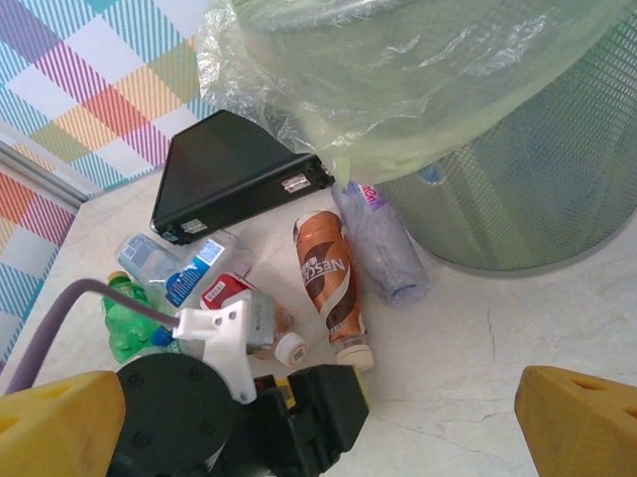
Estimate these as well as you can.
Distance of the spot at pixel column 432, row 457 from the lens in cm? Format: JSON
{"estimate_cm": 30.6}
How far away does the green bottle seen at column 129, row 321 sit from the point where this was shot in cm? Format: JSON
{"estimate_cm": 49.5}
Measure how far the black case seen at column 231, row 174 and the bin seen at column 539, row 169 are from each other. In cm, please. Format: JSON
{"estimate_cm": 38.9}
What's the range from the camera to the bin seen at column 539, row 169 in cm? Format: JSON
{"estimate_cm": 22.1}
